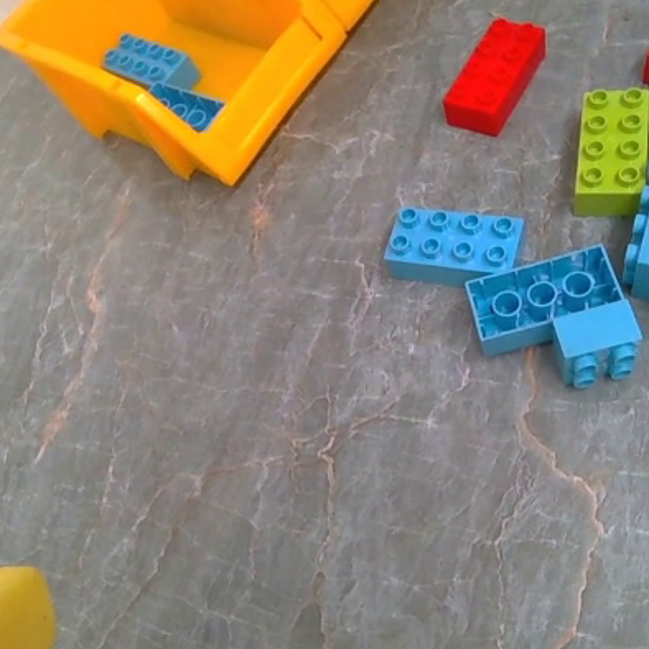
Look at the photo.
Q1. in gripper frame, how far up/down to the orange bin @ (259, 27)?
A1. 8.4 centimetres up

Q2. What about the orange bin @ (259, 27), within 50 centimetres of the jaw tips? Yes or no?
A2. yes

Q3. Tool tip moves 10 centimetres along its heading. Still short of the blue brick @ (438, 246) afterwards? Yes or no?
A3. yes

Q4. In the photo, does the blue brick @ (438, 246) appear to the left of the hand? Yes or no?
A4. no

